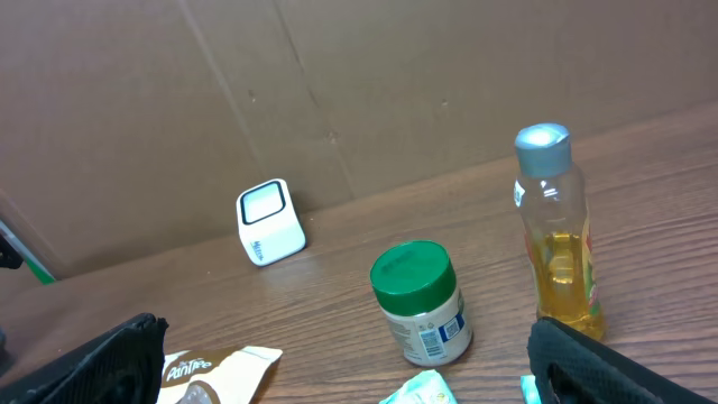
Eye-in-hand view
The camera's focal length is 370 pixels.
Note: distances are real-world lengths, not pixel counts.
The straight-line distance between pixel [121, 35] and pixel [519, 144] is 64.6 centimeters.
Relative to the camera, pixel [39, 140] sits at a depth of 71.1 centimeters.
The z-distance from the camera to pixel [665, 236] is 32.9 centimeters.
